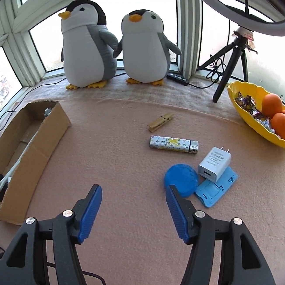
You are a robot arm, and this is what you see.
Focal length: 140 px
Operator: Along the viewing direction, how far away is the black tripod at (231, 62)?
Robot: About 0.227m
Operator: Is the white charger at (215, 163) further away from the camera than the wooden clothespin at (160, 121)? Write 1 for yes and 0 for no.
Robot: 0
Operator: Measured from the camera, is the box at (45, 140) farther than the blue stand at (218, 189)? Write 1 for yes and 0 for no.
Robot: 1
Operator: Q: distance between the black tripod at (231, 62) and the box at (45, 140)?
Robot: About 0.431m
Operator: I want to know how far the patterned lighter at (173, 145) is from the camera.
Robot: About 0.216m
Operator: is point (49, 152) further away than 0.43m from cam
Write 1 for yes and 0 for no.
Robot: 0
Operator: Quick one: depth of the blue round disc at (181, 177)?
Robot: About 0.180m
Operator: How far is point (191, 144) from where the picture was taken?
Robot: About 0.216m
